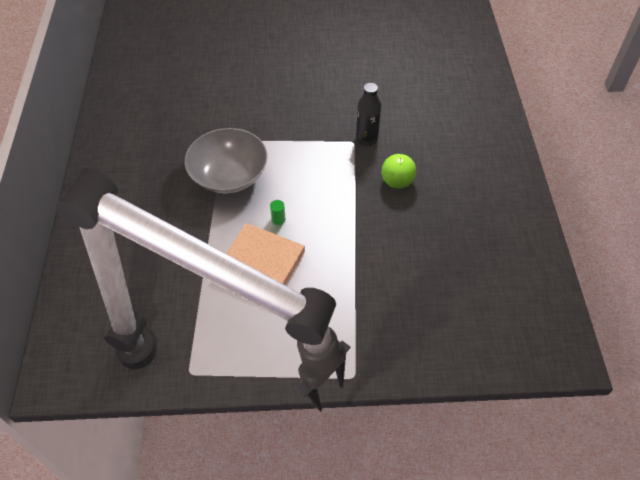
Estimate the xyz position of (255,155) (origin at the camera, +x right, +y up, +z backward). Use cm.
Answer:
(-14.9, 19.5, -152.0)

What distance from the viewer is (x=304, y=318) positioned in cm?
85.7

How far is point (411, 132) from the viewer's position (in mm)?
1593

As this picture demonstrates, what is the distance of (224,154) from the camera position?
5.054 feet

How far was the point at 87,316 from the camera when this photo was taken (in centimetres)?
130.9

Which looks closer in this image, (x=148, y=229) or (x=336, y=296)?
(x=148, y=229)

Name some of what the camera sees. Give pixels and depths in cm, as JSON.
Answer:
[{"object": "cylinder", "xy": [277, 212], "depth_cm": 139.7}, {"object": "bottle", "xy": [368, 116], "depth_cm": 148.9}]

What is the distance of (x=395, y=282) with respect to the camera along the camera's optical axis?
134.9 centimetres

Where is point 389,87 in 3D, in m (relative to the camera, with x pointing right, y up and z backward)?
(0.178, 0.391, -1.685)

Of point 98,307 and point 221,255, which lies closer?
point 221,255

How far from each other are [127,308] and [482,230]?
0.762 meters

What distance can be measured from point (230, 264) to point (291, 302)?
3.70 inches

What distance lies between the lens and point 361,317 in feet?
4.276

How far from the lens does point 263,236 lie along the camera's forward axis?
138.8 cm

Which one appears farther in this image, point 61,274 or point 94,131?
point 94,131

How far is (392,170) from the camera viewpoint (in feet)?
4.730

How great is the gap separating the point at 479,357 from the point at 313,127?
0.689 meters

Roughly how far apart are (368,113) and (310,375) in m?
0.715
